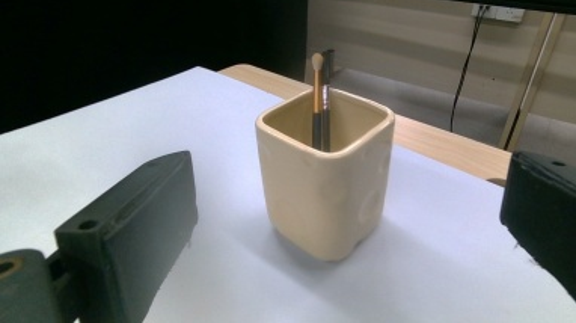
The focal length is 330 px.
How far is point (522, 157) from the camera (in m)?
0.09
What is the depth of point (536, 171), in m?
0.08
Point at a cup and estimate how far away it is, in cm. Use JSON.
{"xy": [324, 180], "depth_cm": 20.8}
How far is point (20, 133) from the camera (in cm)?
43.3
